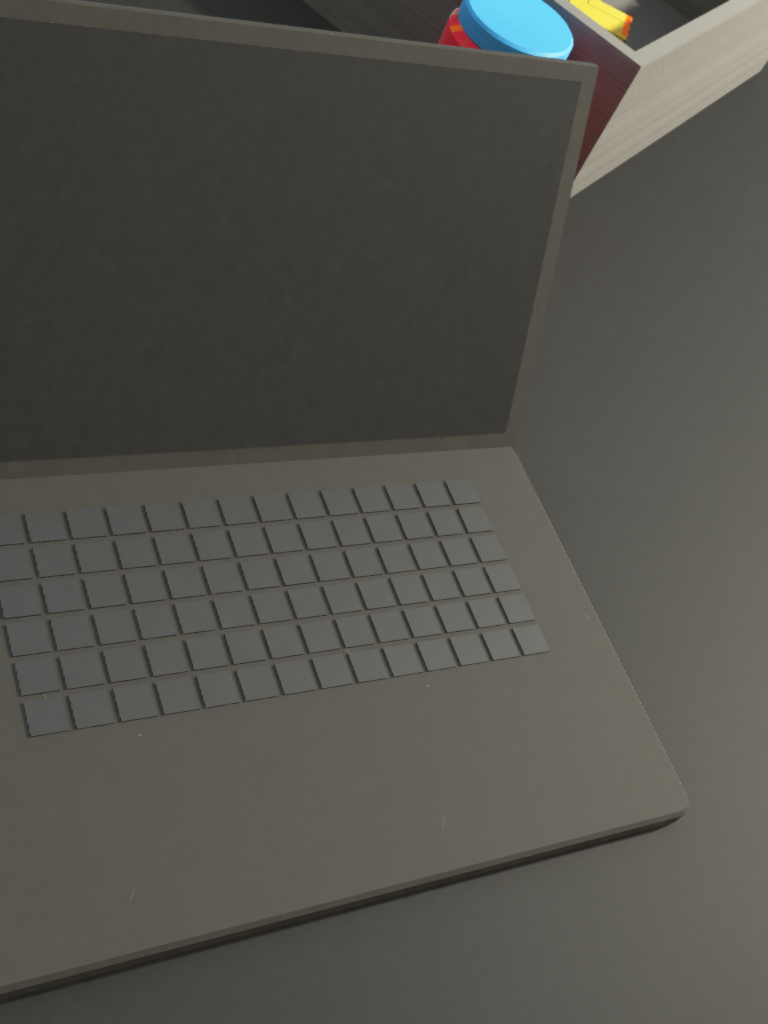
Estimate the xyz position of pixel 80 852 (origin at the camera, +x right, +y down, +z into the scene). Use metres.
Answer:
(-0.119, 0.134, 0.484)

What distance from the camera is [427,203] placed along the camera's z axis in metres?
0.613

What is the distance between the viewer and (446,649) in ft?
1.991

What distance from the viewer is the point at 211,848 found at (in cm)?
50.4

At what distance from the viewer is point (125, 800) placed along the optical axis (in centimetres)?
50.3

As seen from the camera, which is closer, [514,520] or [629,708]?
[629,708]

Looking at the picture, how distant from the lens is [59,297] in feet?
1.796

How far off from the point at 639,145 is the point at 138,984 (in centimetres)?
75.6

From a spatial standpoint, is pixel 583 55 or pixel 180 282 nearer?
pixel 180 282

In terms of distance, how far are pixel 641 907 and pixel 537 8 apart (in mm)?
572

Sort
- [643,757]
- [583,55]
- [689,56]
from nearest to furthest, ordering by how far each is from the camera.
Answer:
1. [643,757]
2. [583,55]
3. [689,56]

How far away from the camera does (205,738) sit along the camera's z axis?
1.747 ft

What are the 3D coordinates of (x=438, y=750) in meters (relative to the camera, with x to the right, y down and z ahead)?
(0.025, 0.111, 0.571)

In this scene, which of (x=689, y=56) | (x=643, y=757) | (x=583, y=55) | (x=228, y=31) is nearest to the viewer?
(x=228, y=31)

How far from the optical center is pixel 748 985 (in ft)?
1.868

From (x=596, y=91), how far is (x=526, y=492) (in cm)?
32.4

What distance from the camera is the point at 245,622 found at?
57.4cm

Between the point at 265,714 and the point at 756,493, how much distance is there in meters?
0.390

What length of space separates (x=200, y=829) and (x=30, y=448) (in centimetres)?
19.5

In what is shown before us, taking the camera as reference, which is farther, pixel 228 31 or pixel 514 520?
pixel 514 520

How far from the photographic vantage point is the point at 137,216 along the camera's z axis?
547 millimetres

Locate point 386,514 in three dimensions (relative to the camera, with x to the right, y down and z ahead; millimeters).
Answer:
(1, 1, 648)

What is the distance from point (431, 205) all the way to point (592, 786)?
296 mm
